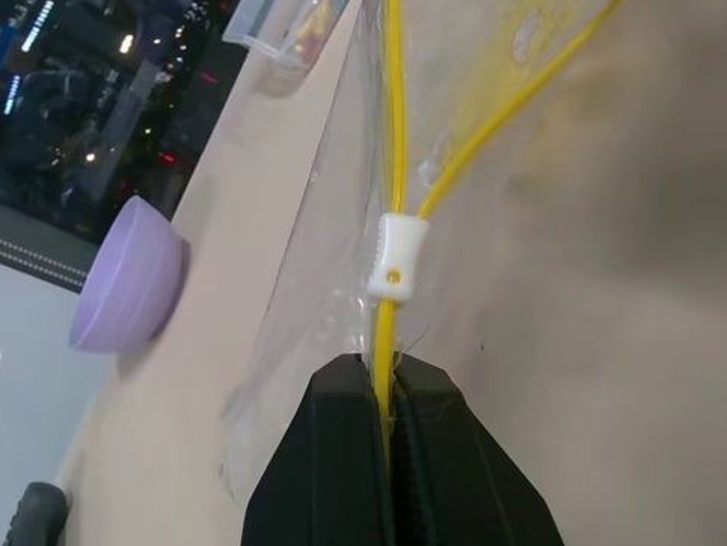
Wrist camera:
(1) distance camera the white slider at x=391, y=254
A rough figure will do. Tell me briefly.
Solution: Approximately 8 centimetres.
